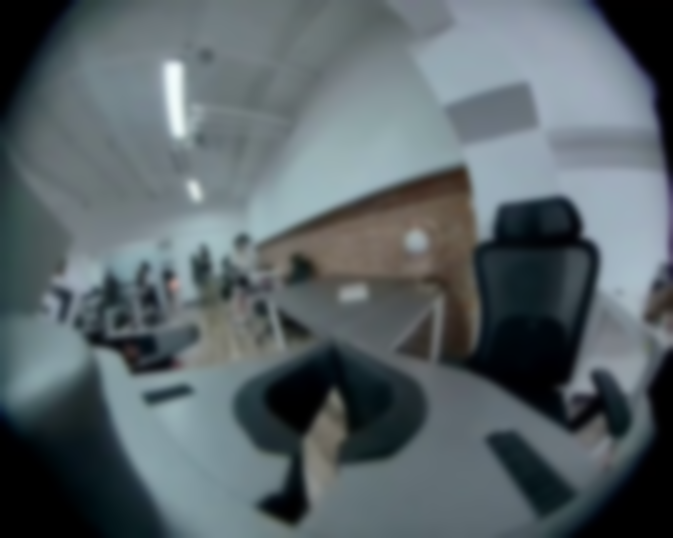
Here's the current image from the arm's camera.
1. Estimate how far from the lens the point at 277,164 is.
2.20m
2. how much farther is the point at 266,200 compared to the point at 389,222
1.65m
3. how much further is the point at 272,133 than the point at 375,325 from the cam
1.14m
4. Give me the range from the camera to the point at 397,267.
1.17m
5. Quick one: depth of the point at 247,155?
2.48m
